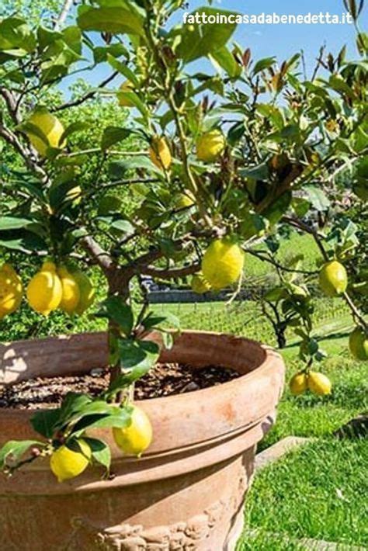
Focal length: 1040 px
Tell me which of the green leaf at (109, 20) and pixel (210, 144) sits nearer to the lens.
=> the green leaf at (109, 20)
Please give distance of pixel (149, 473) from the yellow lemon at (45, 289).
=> approx. 0.44m
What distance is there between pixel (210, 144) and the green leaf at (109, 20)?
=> approx. 0.45m
